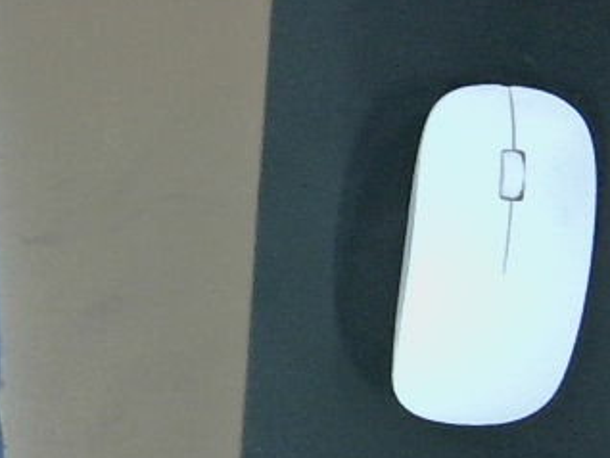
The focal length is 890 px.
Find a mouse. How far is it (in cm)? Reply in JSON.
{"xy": [497, 253], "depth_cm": 27.5}
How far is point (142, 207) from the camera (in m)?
0.292
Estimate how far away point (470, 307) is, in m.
0.278
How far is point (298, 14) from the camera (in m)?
0.281
